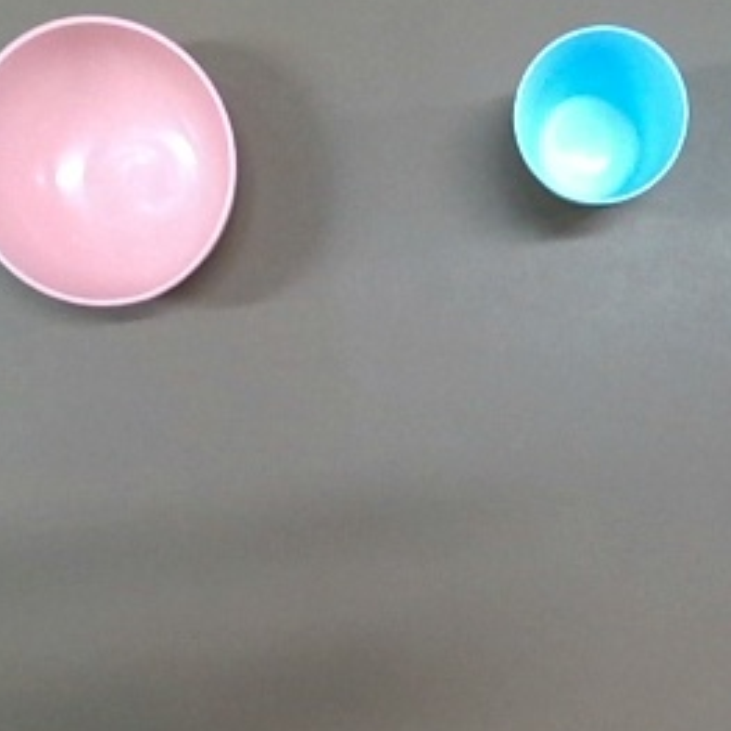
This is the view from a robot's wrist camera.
Operator: narrower than 3.3 cm, the blue bowl @ <598, 95>? (Y/N)
Robot: N
